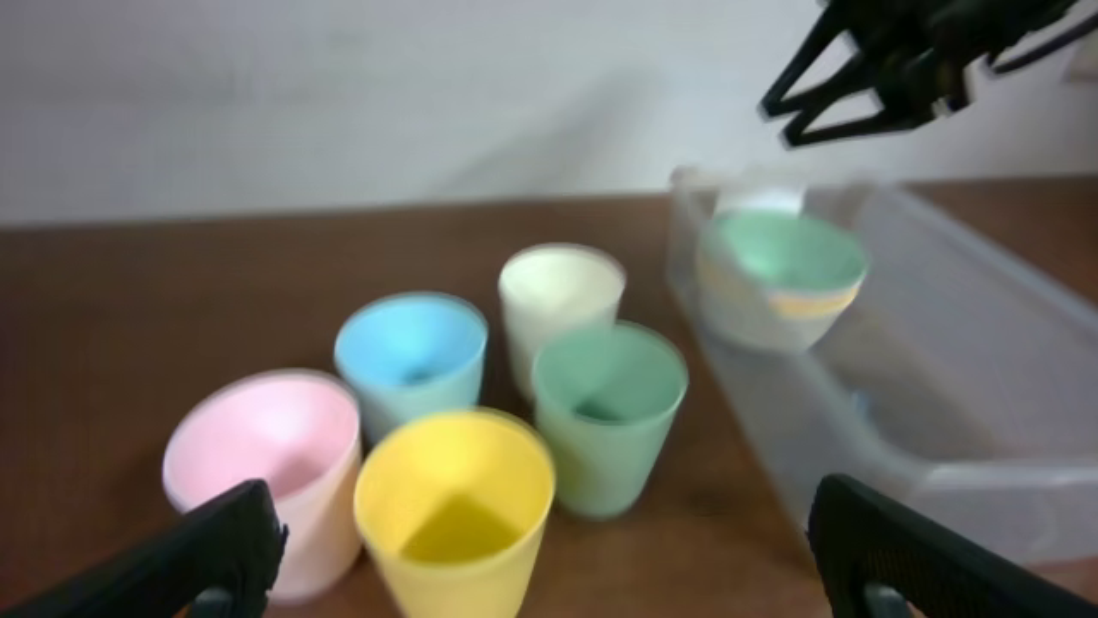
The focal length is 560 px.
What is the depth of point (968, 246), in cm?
38.2
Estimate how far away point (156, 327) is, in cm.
42.5
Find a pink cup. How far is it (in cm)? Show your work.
Position in the image: (271, 430)
Endpoints: (208, 397), (360, 543)
Size in the image = √((360 − 208)² + (543 − 397)²) = 211 px
Physical size ≈ 9.6 cm
Depth = focal length × physical size / size in the image = 560 × 9.6 / 211 = 25.5 cm
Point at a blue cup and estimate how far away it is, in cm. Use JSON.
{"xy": [414, 337], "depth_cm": 32.5}
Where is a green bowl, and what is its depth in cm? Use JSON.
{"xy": [807, 258], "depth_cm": 45.7}
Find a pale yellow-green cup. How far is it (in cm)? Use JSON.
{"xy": [455, 479], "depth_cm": 26.2}
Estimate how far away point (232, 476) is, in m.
0.26
